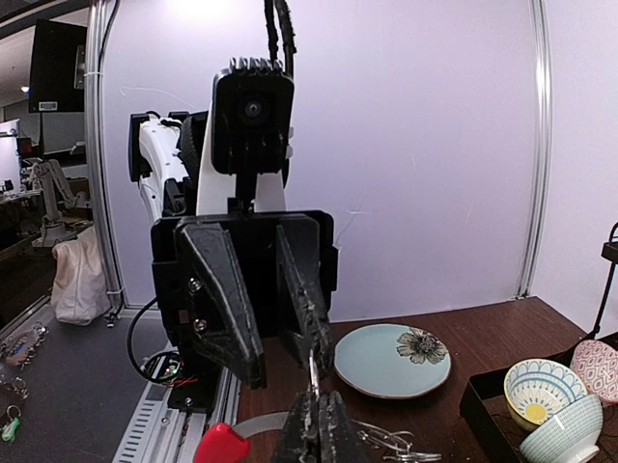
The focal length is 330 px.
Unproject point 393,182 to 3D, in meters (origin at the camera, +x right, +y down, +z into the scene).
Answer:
(0.166, -0.095, 0.660)

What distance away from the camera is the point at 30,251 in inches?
118.21

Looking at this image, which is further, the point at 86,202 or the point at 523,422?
the point at 86,202

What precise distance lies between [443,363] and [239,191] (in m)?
0.463

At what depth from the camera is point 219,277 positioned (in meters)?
0.122

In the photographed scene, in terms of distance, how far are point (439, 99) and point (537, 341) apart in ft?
1.752

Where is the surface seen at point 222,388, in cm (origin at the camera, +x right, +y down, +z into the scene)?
(-13.8, 24.3, 44.6)

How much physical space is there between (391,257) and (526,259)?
0.388 m

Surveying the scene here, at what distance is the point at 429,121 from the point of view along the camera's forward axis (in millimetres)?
630

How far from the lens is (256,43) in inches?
21.81

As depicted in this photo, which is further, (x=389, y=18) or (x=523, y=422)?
(x=389, y=18)

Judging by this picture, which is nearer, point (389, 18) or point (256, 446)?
point (256, 446)

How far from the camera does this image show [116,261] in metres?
0.641

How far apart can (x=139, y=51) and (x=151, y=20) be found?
69mm

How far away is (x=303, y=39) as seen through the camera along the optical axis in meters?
0.563

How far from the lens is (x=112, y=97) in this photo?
554mm

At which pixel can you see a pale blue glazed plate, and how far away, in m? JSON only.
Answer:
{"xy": [392, 361], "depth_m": 0.506}

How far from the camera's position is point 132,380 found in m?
0.439
